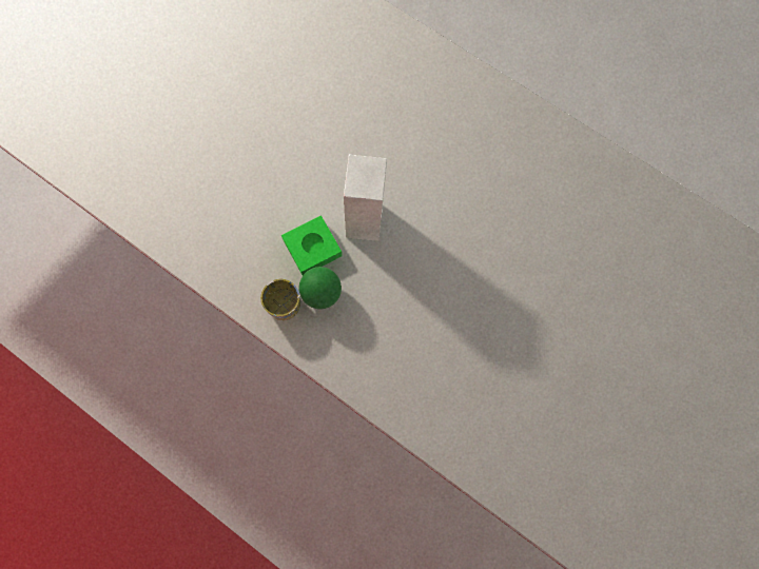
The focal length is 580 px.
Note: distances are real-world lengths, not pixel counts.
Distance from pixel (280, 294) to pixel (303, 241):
8 cm
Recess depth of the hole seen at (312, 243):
1 cm
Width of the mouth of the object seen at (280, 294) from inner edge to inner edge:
5 cm
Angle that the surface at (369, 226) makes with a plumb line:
0 degrees
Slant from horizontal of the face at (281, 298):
0 degrees
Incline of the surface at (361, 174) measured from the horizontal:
0 degrees
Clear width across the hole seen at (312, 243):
3 cm
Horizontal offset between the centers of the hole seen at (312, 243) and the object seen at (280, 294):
9 cm
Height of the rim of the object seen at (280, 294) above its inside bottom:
4 cm
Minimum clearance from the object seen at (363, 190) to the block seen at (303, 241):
2 cm
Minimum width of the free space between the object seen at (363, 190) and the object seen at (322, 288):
6 cm
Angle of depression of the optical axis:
74 degrees
